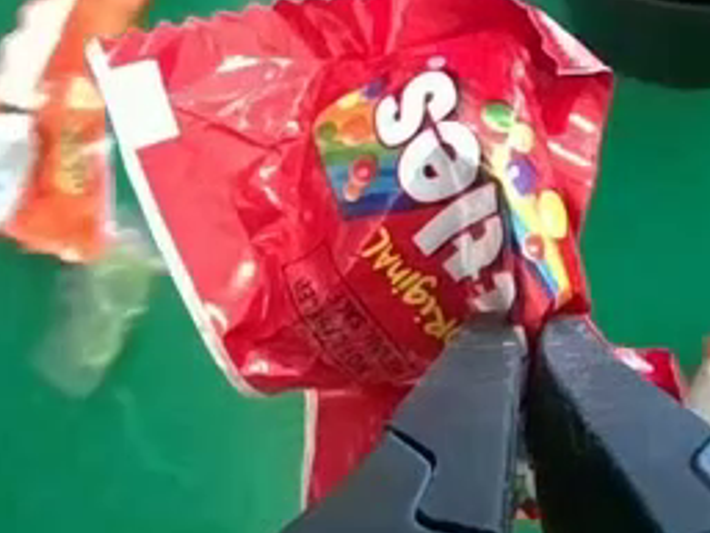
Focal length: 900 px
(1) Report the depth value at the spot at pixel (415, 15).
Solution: It's 0.126 m away.
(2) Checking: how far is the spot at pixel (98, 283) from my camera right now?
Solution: Somewhere near 0.373 m.
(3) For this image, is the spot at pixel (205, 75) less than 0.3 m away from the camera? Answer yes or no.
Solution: yes
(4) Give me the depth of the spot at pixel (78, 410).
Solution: Roughly 0.365 m.
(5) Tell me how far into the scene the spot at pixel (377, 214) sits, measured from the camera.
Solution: Looks like 0.113 m.
